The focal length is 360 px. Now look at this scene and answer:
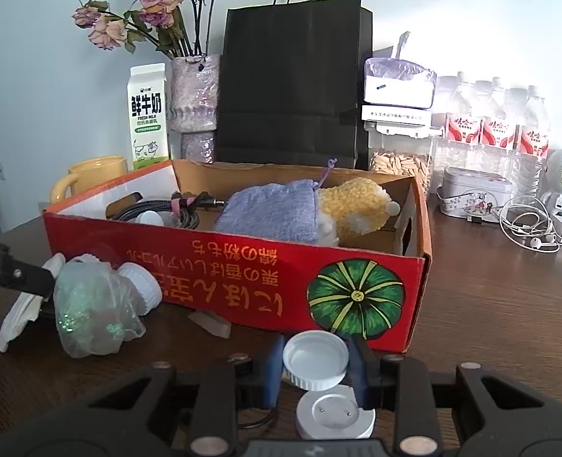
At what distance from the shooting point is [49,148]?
105.5 centimetres

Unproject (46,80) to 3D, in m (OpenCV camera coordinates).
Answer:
(-0.831, -0.531, 0.966)

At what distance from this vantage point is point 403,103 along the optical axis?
1.528 feet

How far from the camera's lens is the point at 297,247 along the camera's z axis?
20.6 cm

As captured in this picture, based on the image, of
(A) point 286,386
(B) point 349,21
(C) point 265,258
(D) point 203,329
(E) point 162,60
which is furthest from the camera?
(E) point 162,60

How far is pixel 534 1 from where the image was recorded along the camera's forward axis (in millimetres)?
412

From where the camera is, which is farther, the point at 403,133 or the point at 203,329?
the point at 403,133

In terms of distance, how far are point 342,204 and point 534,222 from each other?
1.095 feet

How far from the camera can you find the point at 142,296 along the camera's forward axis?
241 millimetres

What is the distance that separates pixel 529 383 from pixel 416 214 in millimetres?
163

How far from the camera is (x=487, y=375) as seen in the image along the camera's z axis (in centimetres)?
7.3

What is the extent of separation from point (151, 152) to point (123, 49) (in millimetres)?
409

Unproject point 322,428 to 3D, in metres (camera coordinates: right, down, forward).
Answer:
(0.018, 0.096, 0.151)

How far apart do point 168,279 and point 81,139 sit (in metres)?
0.958

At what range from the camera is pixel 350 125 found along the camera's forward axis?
1.724 ft

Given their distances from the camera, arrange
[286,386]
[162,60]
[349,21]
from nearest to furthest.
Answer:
[286,386] < [349,21] < [162,60]

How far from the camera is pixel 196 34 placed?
1.862 ft

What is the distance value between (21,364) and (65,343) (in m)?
0.063

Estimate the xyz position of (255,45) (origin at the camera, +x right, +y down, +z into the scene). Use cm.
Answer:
(-4.9, -31.8, 55.8)

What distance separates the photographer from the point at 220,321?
23.9 cm

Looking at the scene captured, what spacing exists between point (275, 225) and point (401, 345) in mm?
122

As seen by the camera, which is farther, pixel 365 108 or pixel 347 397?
pixel 365 108

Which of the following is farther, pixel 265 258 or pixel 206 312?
pixel 206 312
